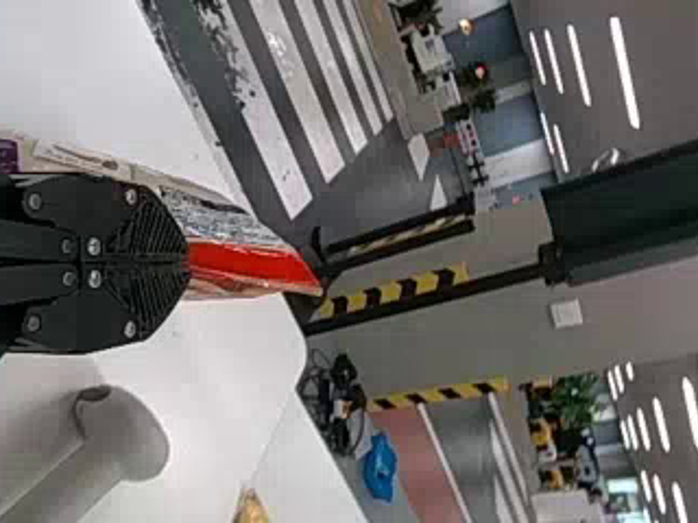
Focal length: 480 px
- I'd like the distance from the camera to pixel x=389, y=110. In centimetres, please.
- 597.7 centimetres
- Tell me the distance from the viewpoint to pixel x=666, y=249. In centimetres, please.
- 136.4 centimetres
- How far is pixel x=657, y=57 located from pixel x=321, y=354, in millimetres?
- 4370 millimetres
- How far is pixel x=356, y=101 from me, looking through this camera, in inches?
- 178.1 inches
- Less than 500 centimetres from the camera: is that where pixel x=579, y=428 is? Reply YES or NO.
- NO
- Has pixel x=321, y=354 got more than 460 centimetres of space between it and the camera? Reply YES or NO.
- NO
